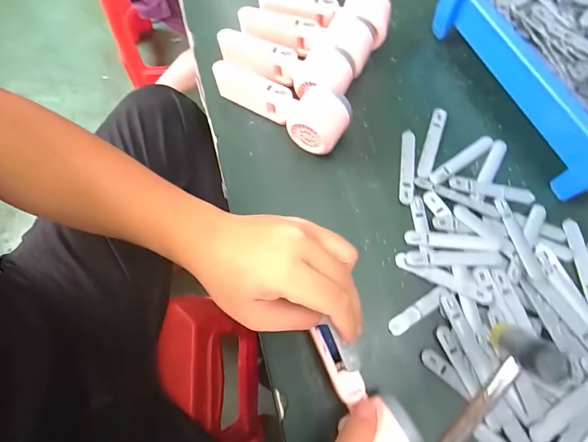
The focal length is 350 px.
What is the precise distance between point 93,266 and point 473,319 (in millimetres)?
463

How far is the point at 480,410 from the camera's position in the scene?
24.5 centimetres

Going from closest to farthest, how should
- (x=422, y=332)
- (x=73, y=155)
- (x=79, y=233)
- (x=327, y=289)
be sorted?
(x=327, y=289) → (x=73, y=155) → (x=422, y=332) → (x=79, y=233)

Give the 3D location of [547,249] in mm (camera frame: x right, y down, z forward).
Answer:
(265, 30, 367)

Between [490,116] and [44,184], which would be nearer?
[44,184]

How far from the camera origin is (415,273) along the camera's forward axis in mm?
362

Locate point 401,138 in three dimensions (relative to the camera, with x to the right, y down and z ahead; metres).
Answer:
(0.127, -0.098, 0.417)

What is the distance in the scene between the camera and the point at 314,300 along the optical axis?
0.792 feet

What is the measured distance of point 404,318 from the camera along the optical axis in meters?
0.35

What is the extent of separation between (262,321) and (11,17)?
203.8cm

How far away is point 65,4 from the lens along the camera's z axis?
1.53 metres

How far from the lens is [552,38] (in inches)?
15.14

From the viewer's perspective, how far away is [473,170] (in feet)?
1.32

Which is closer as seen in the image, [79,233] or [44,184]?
[44,184]

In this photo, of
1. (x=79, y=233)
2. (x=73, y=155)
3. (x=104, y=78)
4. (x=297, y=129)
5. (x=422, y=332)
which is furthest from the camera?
(x=104, y=78)

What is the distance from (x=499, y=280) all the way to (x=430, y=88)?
0.817 feet

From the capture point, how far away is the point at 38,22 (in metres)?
1.53

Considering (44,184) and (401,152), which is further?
(401,152)

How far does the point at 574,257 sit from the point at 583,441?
17.2 centimetres

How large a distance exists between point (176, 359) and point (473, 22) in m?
0.60

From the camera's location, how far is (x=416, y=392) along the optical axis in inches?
12.80

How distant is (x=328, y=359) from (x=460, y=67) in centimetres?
40.5

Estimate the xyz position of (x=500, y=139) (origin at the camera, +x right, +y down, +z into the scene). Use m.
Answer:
(0.246, -0.097, 0.418)
